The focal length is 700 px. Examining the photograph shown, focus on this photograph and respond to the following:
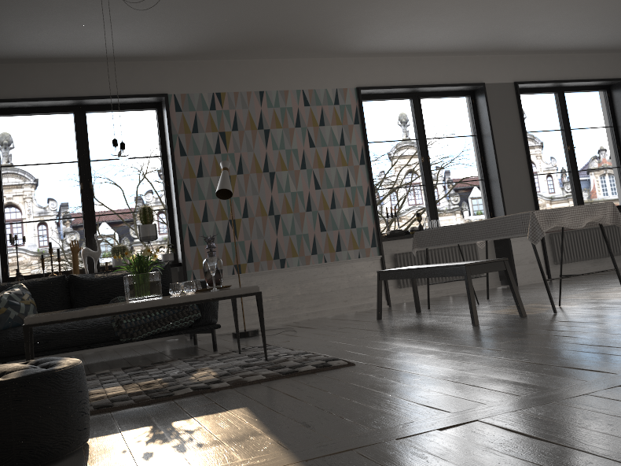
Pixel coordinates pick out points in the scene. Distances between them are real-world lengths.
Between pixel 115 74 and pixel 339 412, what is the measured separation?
217 inches

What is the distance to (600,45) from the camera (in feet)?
30.2

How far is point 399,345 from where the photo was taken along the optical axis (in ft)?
15.2

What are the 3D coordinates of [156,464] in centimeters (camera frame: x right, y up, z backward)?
(-53, -78, -243)

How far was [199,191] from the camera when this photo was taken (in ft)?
24.7

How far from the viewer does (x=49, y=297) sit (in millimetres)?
5861

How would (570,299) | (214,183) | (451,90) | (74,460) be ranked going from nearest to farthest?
1. (74,460)
2. (570,299)
3. (214,183)
4. (451,90)

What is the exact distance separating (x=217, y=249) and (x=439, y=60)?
12.3 feet

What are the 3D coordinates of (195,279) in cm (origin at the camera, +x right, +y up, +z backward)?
(-122, -48, -742)

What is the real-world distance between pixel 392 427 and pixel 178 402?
4.77ft

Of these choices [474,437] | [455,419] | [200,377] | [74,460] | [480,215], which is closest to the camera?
[474,437]

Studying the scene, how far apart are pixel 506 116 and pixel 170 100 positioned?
4353mm

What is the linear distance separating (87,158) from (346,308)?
3277mm

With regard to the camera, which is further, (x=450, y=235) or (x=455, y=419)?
(x=450, y=235)

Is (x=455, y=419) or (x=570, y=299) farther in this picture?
(x=570, y=299)

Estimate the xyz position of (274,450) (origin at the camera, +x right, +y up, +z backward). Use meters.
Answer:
(-0.12, -0.73, -2.40)

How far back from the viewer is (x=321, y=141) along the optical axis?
26.4 ft

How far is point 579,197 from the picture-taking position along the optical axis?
31.3 ft

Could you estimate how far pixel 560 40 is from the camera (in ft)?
28.6

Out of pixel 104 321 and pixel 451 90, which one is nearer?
pixel 104 321

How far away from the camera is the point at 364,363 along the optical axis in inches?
161

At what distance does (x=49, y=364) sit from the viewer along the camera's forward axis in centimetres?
282

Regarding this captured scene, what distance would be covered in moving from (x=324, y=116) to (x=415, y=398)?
18.3 ft
